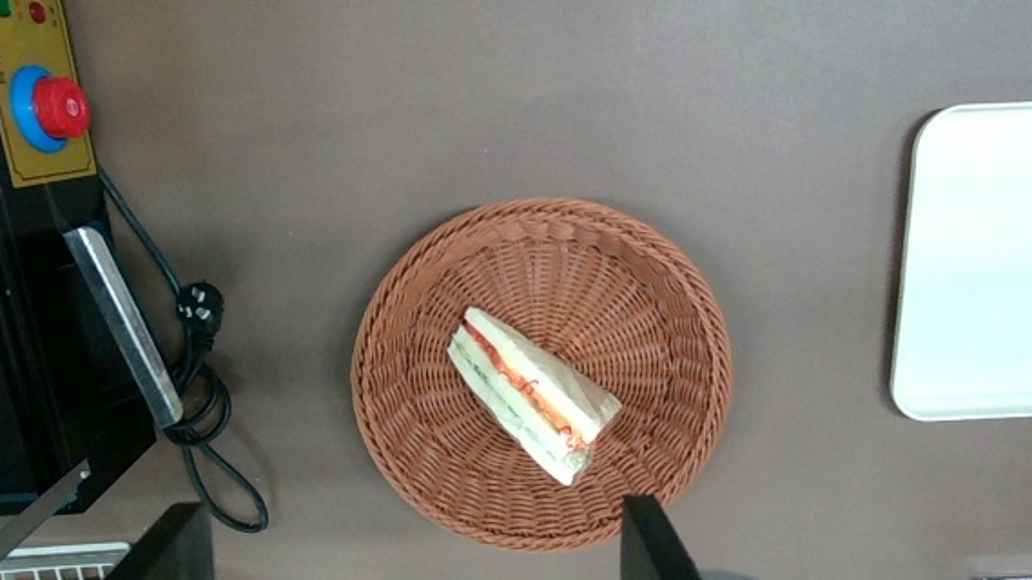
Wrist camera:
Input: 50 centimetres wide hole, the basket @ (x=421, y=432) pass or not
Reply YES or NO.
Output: YES
